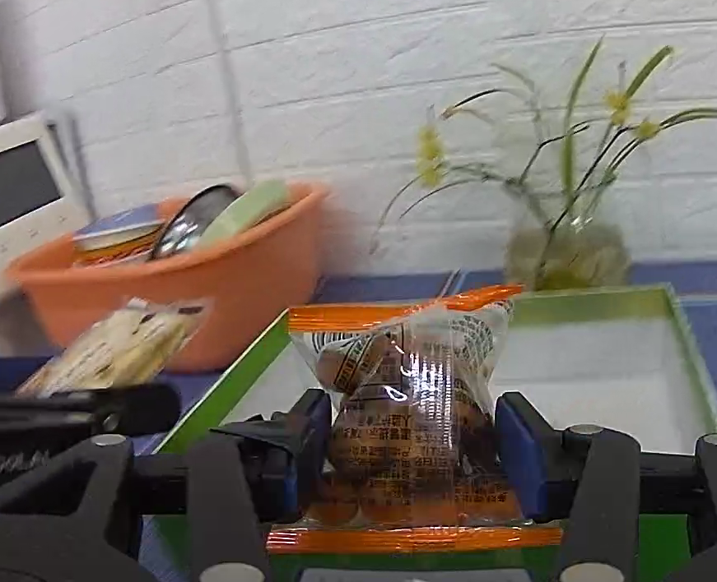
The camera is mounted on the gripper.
- What's the z-distance of the spot at (259, 10) from the camera?
- Approx. 25.1 in
- what is distance of the spot at (51, 215) to the camera
- Approx. 30.6 in
- Depth difference? the spot at (217, 179) vs. the spot at (677, 17).
- Approx. 10.7 in
